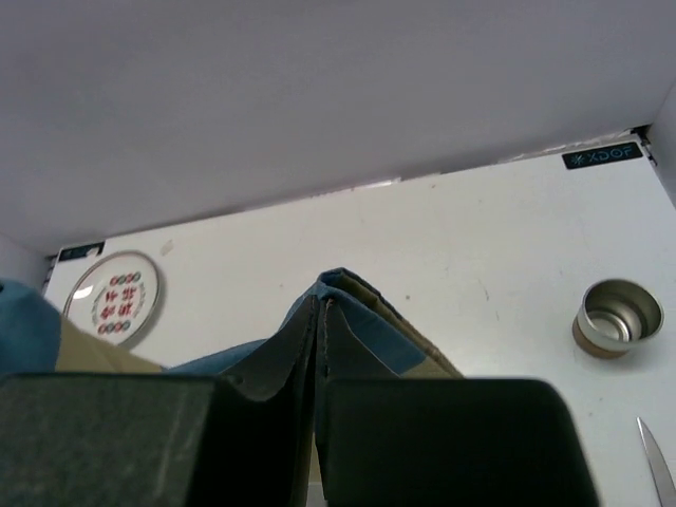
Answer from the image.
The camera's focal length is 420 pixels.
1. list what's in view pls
A dark gripper, blue and tan fabric, a round white plate with red markings, a metal cup, a pointed metal blade, a white tabletop and black labels.
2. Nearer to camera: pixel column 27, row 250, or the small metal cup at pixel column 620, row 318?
small metal cup at pixel column 620, row 318
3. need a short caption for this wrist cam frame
A dark gripper holds blue and tan fabric over a white table with a plate, a metal cup and a blade.
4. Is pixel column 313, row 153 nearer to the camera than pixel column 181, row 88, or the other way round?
pixel column 181, row 88
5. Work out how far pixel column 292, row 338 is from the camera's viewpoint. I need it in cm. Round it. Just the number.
10
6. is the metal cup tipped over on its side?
No, it's upright.
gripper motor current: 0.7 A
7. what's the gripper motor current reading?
The gripper motor current reads 0.7 A.
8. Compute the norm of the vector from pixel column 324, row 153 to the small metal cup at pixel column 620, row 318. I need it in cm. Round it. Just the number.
47
